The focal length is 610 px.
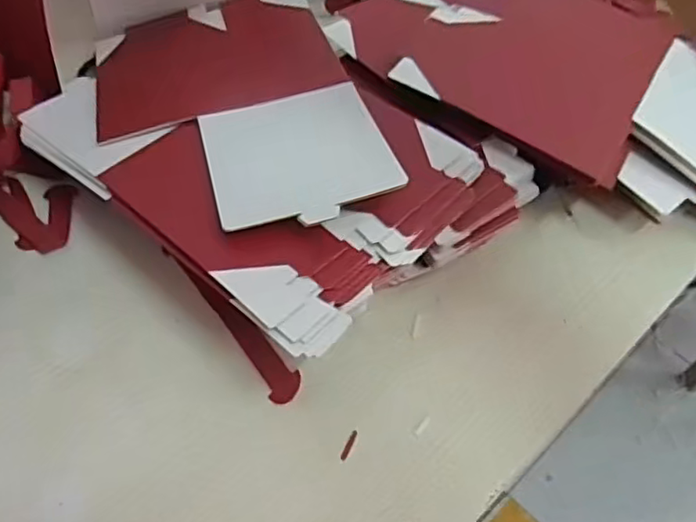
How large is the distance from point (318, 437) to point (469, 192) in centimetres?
16.3

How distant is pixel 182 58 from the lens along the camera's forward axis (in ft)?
1.44

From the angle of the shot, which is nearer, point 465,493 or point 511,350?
point 465,493

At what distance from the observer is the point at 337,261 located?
0.32 m

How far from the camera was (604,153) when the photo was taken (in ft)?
1.33

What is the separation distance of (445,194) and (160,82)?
0.22m

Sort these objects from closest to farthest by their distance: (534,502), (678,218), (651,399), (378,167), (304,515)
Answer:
(304,515) < (378,167) < (678,218) < (534,502) < (651,399)

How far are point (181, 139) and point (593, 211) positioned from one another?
0.27 meters

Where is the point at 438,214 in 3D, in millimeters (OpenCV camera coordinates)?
(49, -26, 346)

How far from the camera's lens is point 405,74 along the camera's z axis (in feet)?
1.31

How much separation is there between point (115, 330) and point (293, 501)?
0.481 feet

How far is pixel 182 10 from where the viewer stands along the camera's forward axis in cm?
47.4

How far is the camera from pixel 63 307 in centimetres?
35.5

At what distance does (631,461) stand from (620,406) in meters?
0.09

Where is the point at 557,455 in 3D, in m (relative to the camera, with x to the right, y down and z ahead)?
(0.354, 0.332, 1.057)

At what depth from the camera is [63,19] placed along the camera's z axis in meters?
0.47

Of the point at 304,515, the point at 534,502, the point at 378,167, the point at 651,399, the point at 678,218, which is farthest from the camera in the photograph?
the point at 651,399

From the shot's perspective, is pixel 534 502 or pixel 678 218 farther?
pixel 534 502

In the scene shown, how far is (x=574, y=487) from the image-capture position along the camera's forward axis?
3.402 feet

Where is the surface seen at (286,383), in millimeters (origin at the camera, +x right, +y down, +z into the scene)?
(-33, 66, 323)

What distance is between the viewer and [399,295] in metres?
0.37

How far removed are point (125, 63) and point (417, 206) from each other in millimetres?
248

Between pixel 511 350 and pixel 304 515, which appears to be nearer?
pixel 304 515
